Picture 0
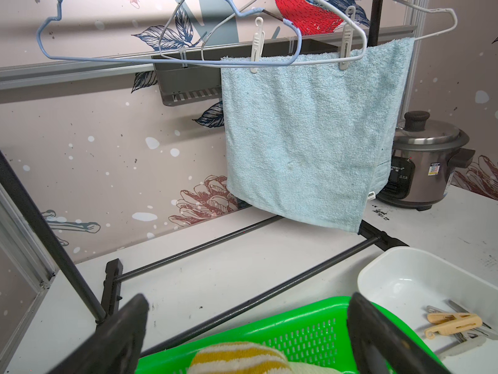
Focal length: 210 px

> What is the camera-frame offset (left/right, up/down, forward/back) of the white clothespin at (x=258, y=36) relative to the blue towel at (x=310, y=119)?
left by 98 millimeters, up by 111 millimeters, back by 46 millimeters
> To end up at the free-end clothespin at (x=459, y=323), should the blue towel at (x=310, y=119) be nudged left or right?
right
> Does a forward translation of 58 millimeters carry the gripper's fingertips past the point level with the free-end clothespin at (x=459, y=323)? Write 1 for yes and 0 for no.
0
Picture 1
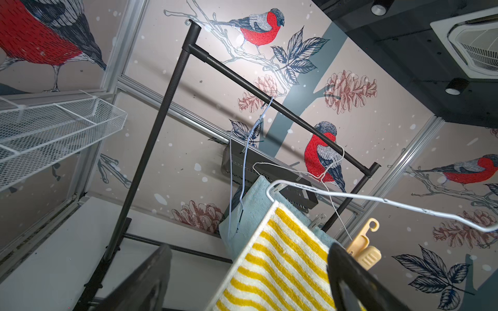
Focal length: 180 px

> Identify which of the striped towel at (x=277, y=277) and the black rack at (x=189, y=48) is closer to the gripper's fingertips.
the striped towel
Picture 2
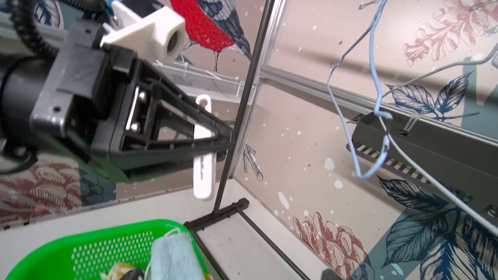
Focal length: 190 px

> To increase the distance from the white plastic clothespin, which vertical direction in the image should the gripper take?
down
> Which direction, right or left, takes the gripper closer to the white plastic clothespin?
left
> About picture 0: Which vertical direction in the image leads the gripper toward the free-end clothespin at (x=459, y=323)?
down
